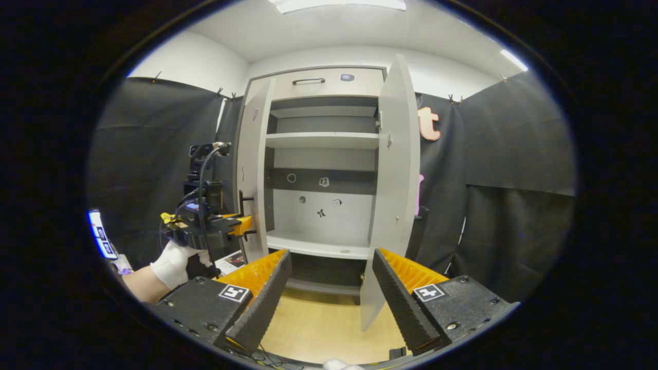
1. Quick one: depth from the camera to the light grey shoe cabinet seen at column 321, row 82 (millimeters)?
450 millimeters.
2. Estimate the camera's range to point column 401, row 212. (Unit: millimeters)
197 millimeters.
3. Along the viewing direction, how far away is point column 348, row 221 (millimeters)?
756 millimeters.
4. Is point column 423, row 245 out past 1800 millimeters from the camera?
No.
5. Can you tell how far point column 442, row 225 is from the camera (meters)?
0.948 meters.
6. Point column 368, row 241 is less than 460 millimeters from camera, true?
No.
